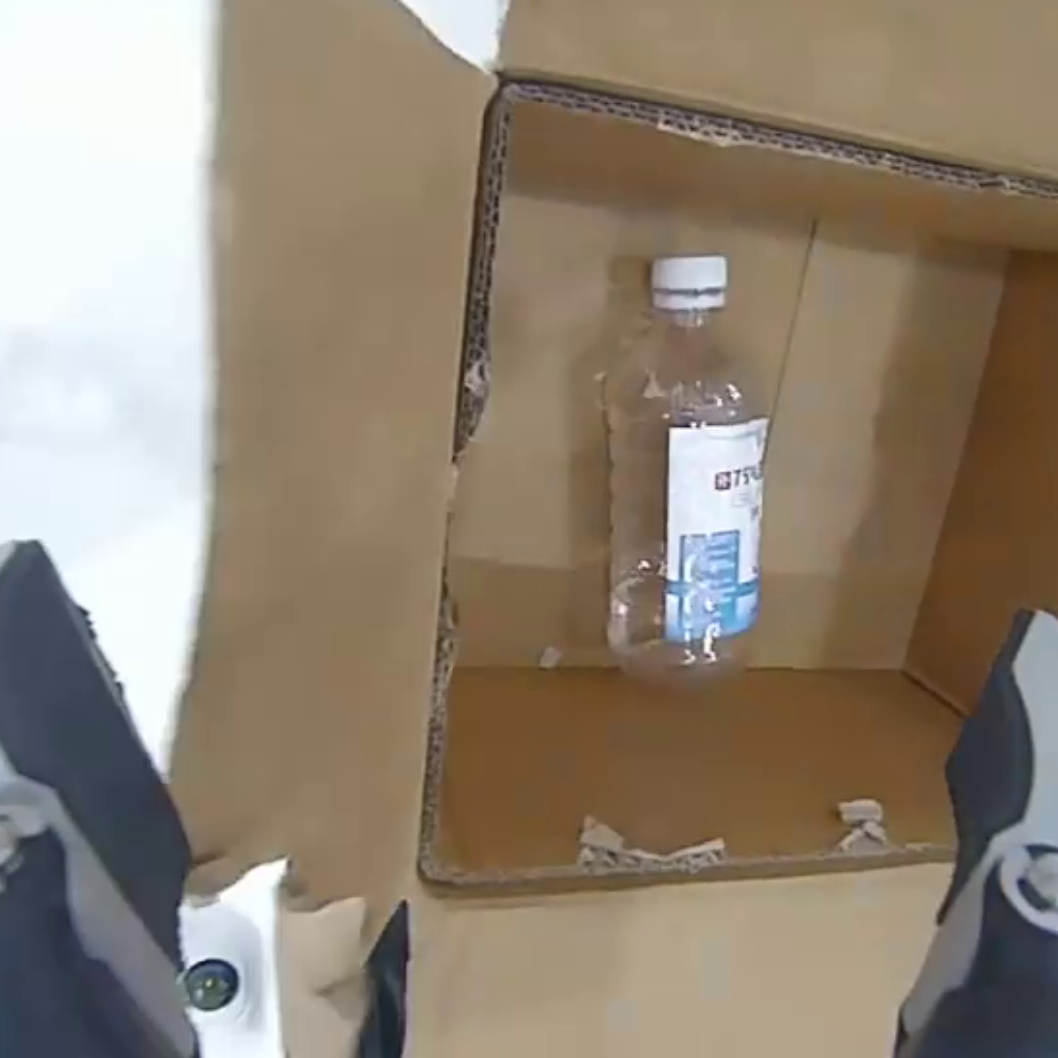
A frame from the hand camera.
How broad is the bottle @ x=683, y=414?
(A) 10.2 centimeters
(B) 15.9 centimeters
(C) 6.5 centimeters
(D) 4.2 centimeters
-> C
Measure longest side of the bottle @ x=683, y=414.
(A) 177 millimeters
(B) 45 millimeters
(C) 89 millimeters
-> A
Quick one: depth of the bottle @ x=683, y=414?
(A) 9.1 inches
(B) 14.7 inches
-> B
